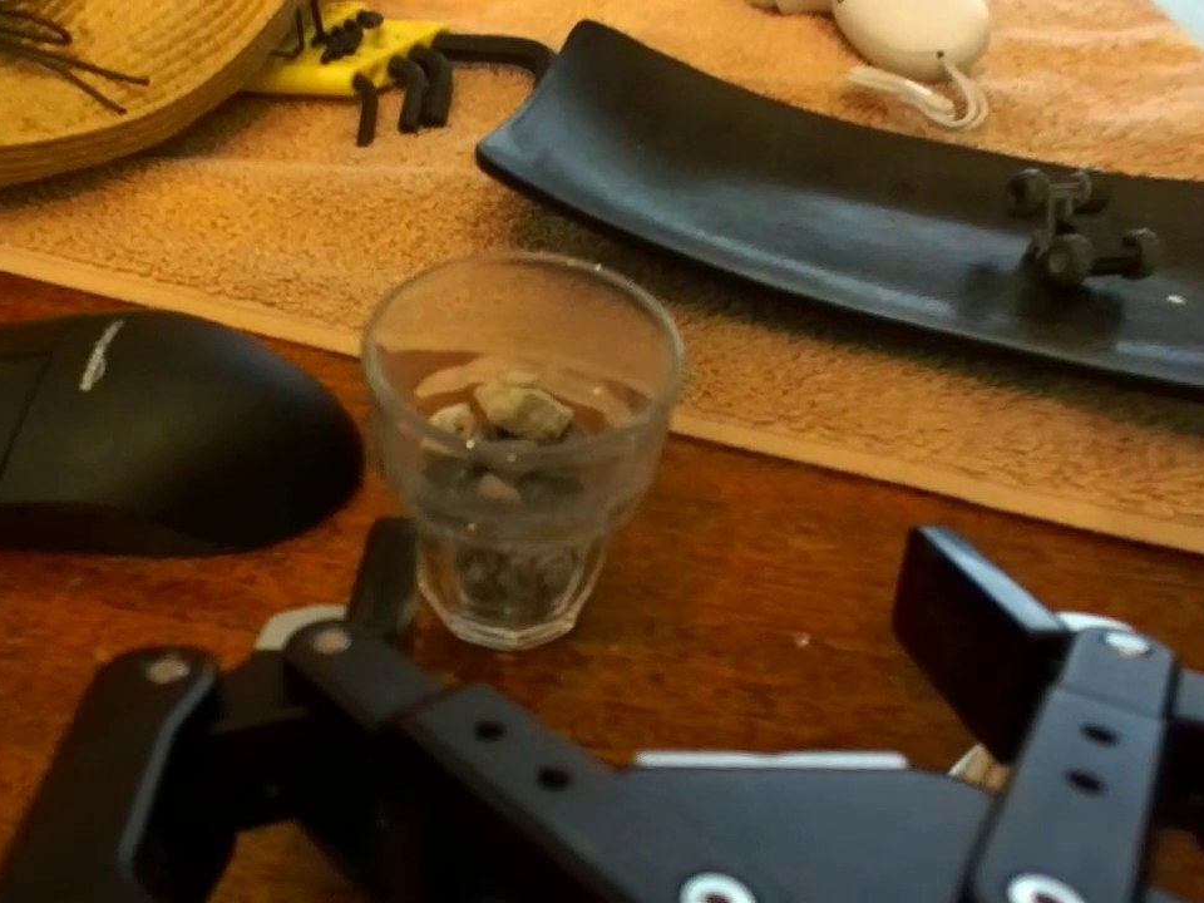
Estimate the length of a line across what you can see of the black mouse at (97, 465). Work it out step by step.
Physical size ≈ 5.1 cm
Edges: (93, 554), (104, 313)
Size in pixels = √((104 − 93)² + (554 − 313)²) = 241 px
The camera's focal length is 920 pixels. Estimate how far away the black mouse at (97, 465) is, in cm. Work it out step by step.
Depth = focal length × physical size ÷ size in pixels = 920 × 5.1 ÷ 241 = 19.5 cm
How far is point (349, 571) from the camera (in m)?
0.192
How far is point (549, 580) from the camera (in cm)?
16.0
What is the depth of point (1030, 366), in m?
0.218
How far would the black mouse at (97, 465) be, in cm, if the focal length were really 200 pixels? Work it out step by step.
Depth = focal length × physical size ÷ size in pixels = 200 × 5.1 ÷ 241 = 4.2 cm
